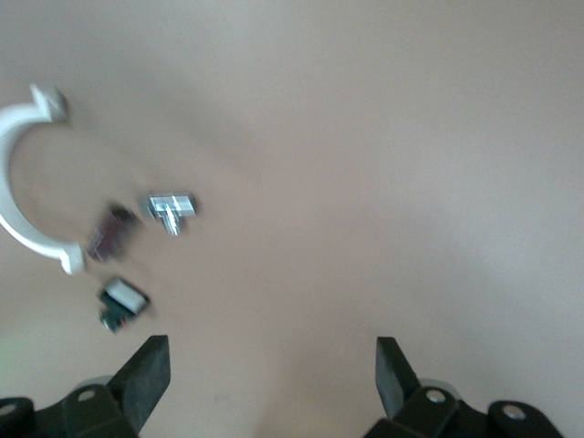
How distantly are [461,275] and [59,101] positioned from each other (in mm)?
475

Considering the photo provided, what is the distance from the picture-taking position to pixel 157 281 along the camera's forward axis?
0.42m

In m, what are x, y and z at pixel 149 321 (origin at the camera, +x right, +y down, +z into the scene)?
(-0.183, 0.124, 0.442)

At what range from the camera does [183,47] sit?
1.152 ft

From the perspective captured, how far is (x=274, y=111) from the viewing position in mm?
362

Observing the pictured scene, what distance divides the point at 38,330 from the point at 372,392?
0.44 m

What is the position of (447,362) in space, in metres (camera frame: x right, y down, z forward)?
(0.185, 0.170, 0.426)

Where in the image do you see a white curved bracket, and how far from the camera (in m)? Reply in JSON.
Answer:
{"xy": [5, 203], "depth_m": 0.402}

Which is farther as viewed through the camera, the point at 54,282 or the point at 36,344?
the point at 36,344

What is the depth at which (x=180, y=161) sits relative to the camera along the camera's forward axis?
38.3 cm

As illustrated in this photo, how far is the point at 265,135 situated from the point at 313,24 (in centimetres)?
11.5

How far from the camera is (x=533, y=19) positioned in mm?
321

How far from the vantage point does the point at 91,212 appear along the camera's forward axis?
1.335ft

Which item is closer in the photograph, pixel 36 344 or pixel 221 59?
pixel 221 59

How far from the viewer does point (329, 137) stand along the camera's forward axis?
36.4cm

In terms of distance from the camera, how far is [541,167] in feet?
1.17

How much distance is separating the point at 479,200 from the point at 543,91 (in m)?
0.12

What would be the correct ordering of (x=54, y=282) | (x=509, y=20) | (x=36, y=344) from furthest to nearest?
1. (x=36, y=344)
2. (x=54, y=282)
3. (x=509, y=20)
